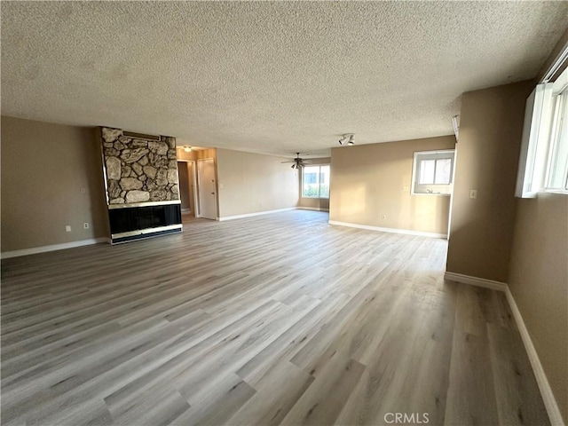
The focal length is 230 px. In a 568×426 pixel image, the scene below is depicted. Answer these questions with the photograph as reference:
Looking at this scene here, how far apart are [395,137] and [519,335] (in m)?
4.61

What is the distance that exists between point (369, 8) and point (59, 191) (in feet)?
19.8

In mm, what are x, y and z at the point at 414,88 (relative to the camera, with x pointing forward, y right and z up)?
(2770, 1586, 1521)

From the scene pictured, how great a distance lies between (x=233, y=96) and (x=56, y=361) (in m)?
3.15

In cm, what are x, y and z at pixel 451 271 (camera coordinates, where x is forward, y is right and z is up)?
(316, 233, -81)

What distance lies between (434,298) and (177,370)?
2711mm

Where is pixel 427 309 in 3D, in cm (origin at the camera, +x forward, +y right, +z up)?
(242, 153, -103)

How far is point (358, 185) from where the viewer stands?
6.70m

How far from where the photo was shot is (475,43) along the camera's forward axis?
187 centimetres

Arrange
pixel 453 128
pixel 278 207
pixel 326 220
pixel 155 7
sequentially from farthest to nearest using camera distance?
pixel 278 207 → pixel 326 220 → pixel 453 128 → pixel 155 7

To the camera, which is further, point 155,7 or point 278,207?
point 278,207

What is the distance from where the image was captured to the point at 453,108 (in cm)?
347

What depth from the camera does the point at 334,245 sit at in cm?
488

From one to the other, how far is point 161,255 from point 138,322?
7.43 ft

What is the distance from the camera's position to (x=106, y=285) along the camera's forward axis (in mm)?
2977

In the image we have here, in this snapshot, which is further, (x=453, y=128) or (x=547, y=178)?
(x=453, y=128)

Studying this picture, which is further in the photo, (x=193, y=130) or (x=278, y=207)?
(x=278, y=207)

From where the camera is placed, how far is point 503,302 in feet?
8.39

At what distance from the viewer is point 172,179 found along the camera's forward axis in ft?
19.8

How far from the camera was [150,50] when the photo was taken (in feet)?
6.53

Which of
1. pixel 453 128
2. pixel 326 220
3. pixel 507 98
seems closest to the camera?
pixel 507 98

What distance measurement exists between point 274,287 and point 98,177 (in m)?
4.88

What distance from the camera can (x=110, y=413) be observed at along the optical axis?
1316mm
